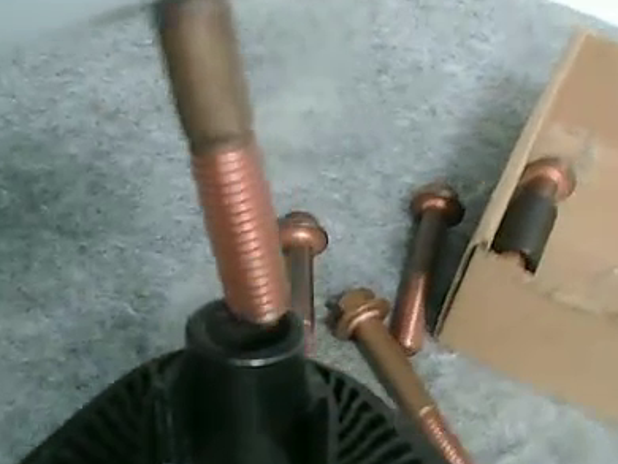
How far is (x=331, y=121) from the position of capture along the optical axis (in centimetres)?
34.3

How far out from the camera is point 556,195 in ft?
1.000

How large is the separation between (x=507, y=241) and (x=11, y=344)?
0.180m

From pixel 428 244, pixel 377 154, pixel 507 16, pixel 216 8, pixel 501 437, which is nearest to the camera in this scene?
pixel 216 8

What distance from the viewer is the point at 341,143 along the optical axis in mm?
332

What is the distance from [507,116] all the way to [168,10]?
30.7cm

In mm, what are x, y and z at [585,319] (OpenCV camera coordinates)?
(81, 25, 212)

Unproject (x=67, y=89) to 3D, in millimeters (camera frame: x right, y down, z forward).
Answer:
(-111, -65, 325)

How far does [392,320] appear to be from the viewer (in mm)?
256

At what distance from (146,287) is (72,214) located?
0.046 metres

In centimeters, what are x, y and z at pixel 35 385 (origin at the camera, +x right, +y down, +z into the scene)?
(-8.4, 4.7, 21.7)

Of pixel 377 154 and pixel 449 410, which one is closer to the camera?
pixel 449 410

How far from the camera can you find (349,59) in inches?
15.23

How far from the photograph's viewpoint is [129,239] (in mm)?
265

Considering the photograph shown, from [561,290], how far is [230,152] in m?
0.216

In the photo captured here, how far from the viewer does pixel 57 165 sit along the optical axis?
0.287 meters

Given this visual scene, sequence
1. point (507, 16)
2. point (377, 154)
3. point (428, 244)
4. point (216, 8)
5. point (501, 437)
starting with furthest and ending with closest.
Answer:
point (507, 16) → point (377, 154) → point (428, 244) → point (501, 437) → point (216, 8)

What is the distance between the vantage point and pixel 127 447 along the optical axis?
0.099m

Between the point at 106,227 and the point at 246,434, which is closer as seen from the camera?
the point at 246,434

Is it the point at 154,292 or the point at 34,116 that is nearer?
the point at 154,292

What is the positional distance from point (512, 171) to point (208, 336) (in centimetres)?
18.0

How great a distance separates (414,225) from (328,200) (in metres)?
0.037

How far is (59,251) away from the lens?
0.256 metres
